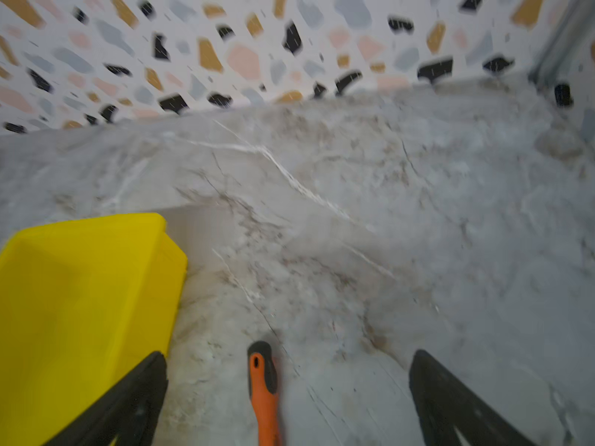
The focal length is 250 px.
Can you see the bin? Format: JSON

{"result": true}

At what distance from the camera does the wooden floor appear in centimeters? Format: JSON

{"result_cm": null}

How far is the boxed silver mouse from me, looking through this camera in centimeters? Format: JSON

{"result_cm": null}

What's the range from the camera to the spot at <443, 395> in centimeters? Format: JSON

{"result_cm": 7.8}

Tell me the distance from the camera to the orange handle. [centimeters] Format: JSON

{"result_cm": 20.4}

Straight-line distance, the spot at <440, 278> to the spot at <14, 256> in centimeters? Format: JSON

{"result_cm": 44.0}

